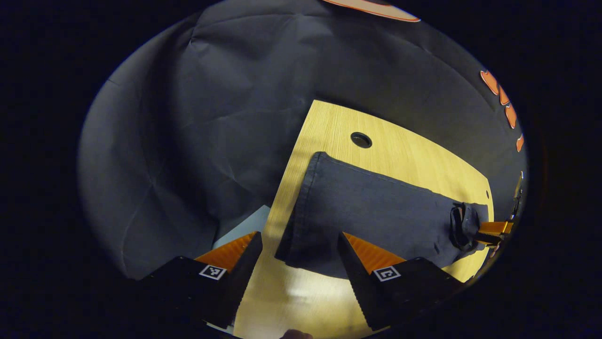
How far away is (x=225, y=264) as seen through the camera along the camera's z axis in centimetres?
7.6
